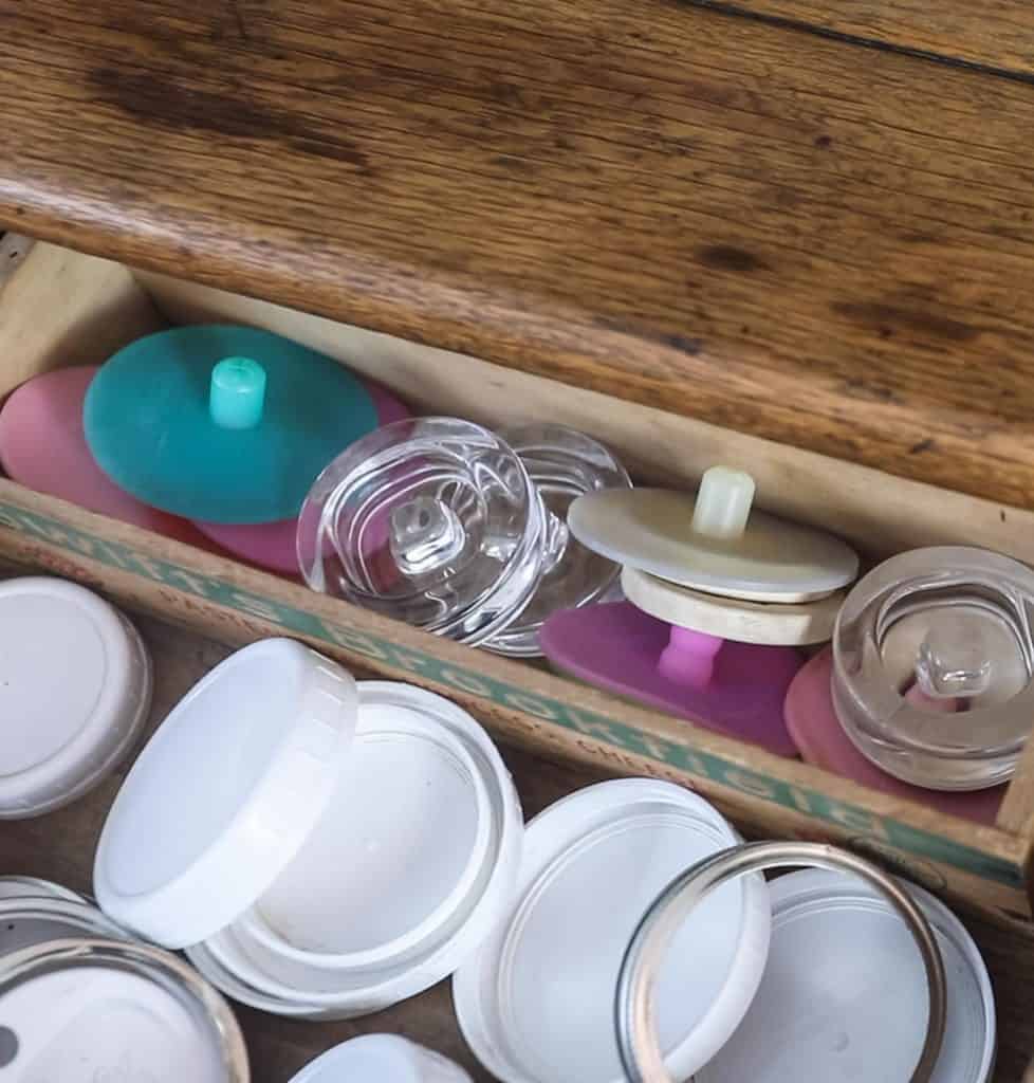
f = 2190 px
If I drew a straight line from the white lid rim at (478,912) to the beige plastic lid at (715,540), how long would it be?
1: 27 cm 2: 12 cm
2
the pink silicone lid at (640,674) further than 40 cm from cam
1: Yes 2: No
1
Hey, which is nearer the camera, the surface at (916,514) or the surface at (805,183)?
1: the surface at (916,514) 2: the surface at (805,183)
2
If I'm looking through this camera, how far away is the beige plastic lid at (715,540)?
1: 38 cm 2: 101 cm 3: 164 cm 4: 62 cm
4
